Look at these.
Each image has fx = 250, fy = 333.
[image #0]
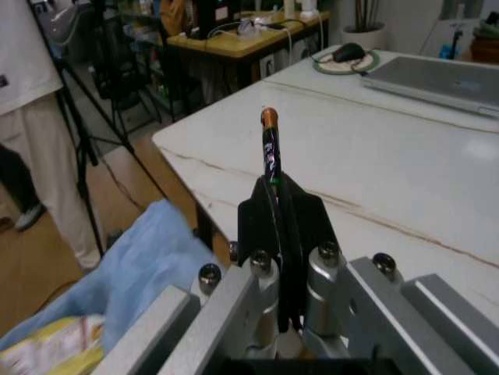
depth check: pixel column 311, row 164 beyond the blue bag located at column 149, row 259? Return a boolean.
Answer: True
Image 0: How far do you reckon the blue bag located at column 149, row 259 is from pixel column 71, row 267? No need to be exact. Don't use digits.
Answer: One thousand seven hundred thirty-seven millimetres.
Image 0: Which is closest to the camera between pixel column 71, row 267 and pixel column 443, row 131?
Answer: Pixel column 443, row 131.
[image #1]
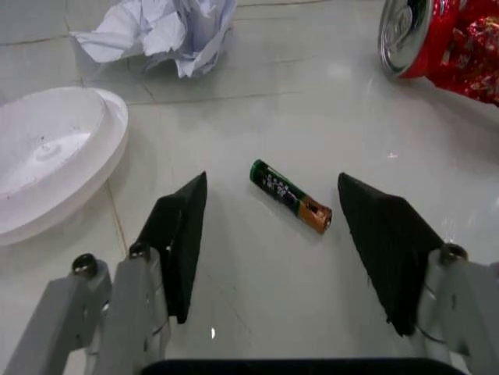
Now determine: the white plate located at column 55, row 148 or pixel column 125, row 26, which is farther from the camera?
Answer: Pixel column 125, row 26.
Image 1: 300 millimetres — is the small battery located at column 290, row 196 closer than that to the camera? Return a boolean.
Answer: True
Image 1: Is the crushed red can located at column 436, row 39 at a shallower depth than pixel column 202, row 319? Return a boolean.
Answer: False
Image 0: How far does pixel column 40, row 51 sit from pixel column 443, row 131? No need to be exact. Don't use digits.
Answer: One thousand three hundred sixty millimetres.
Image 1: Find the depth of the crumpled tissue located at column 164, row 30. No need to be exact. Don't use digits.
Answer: One hundred sixty-nine millimetres.
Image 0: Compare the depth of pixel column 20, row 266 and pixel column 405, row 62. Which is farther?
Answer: Pixel column 20, row 266.
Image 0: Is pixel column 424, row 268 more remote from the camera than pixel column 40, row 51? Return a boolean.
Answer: False
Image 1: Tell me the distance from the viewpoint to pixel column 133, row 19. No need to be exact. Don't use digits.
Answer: Two hundred eight millimetres.
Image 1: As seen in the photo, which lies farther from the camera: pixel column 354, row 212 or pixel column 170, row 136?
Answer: Pixel column 170, row 136.
